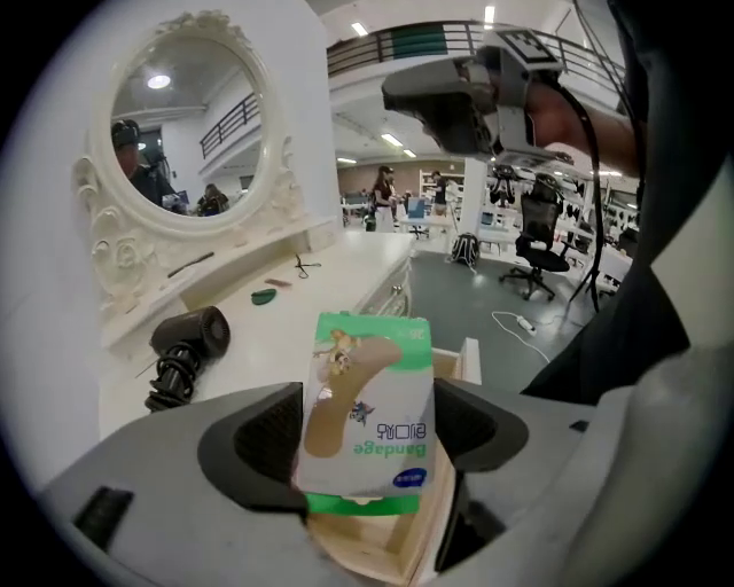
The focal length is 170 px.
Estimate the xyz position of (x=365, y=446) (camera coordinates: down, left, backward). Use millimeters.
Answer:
(72, 2, -65)

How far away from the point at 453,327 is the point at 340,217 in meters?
1.091

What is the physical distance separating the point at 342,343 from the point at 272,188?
2.022 ft

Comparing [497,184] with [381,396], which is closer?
[381,396]

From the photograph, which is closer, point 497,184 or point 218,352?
point 218,352

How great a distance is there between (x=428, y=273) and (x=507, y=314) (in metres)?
0.980

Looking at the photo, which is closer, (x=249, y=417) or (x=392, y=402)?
(x=249, y=417)

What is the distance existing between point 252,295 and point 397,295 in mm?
404

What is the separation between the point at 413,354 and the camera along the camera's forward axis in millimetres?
88

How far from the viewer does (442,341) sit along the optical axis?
3.624ft

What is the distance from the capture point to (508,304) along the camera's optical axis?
134.3 centimetres

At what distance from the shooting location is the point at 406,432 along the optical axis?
6.9 cm

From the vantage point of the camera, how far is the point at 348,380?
0.081 m

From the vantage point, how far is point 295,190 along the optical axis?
56.4 cm

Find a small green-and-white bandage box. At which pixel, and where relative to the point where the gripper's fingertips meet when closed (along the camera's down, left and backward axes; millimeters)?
(369, 416), offset (6, 7, 38)

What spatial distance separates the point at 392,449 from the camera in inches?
2.52

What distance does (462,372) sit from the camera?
8.58 inches

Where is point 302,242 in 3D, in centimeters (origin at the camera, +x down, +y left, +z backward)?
(-17.0, 22.2, -54.3)
